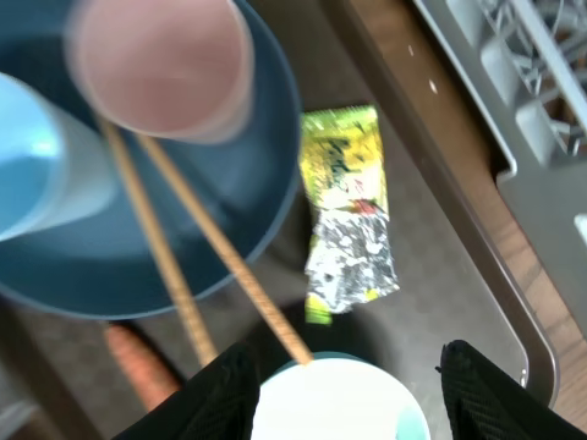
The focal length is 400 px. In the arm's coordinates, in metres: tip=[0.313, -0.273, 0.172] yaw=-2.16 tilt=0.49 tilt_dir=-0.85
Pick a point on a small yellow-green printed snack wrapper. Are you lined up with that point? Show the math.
Small yellow-green printed snack wrapper: pixel (350, 270)
Going straight down, the gripper lands at: (314, 286)
Offset right in the image: about 0.025 m
Offset up in the image: about 0.004 m
Image right, in the arm's axes = (cos(yaw), sin(yaw)) = (cos(-2.16), sin(-2.16)) = (-0.556, -0.831)
Image up, in the arm's axes = (-sin(yaw), cos(yaw)) = (0.831, -0.556)
Move = offset right * image right + offset up * image up = 0.025 * (-0.556, -0.831) + 0.004 * (0.831, -0.556) = (-0.011, -0.023) m
Target = tip + move = (0.313, -0.273) + (-0.011, -0.023) = (0.302, -0.296) m
Length of the move = sqrt((-0.011)^2 + (-0.023)^2) = 0.025 m
Lined up (within 0.02 m)? 0.025 >= 0.02, so no
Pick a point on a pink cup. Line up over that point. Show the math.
Pink cup: pixel (160, 50)
Going straight down, the gripper lands at: (314, 286)
Offset right in the image: about -0.073 m
Offset up in the image: about 0.110 m
Image right, in the arm's axes = (cos(yaw), sin(yaw)) = (cos(-2.16), sin(-2.16)) = (-0.556, -0.831)
Image up, in the arm's axes = (-sin(yaw), cos(yaw)) = (0.831, -0.556)
Move = offset right * image right + offset up * image up = -0.073 * (-0.556, -0.831) + 0.110 * (0.831, -0.556) = (0.132, 0.000) m
Target = tip + move = (0.313, -0.273) + (0.132, 0.000) = (0.445, -0.273) m
Length of the move = sqrt(0.132^2 + 0.000^2) = 0.132 m
Lined up already (within 0.02 m)? 0.132 >= 0.02, so no
